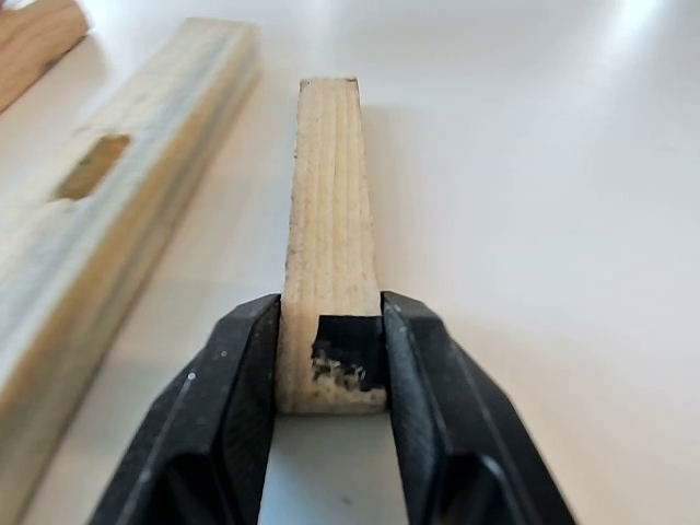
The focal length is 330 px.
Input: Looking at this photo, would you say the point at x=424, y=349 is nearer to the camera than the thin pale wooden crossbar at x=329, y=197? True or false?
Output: True
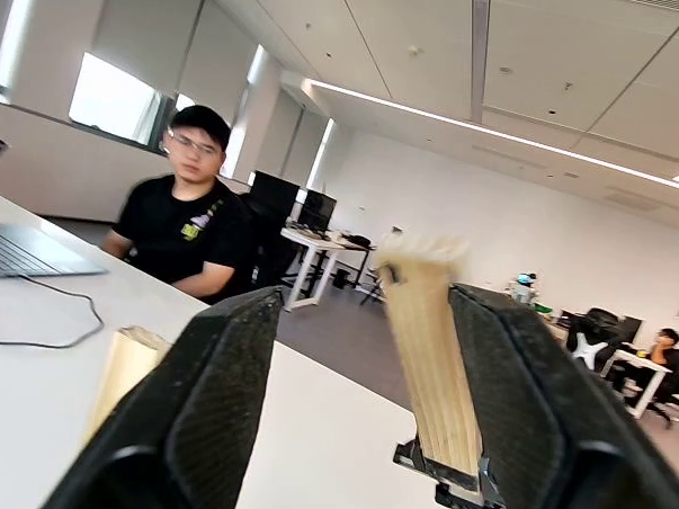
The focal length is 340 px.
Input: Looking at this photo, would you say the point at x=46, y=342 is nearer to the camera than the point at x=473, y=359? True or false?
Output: False
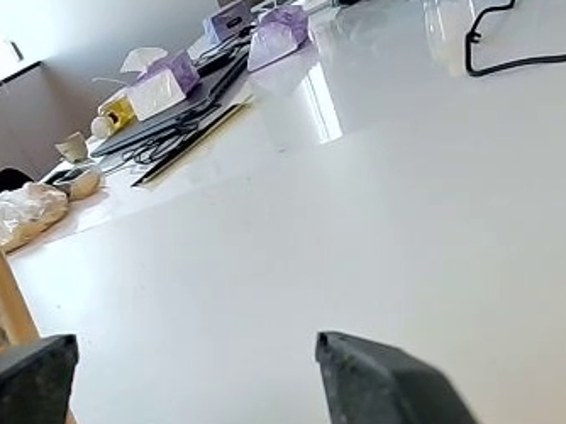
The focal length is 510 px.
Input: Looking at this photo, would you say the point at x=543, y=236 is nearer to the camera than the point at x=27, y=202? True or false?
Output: True
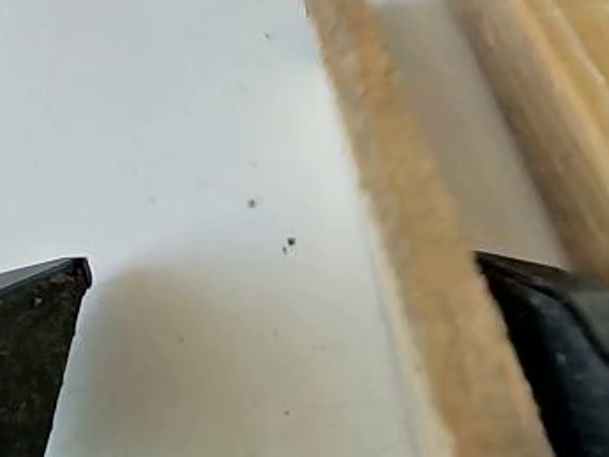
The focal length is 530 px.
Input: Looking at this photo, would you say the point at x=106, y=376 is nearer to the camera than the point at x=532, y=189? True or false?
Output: True
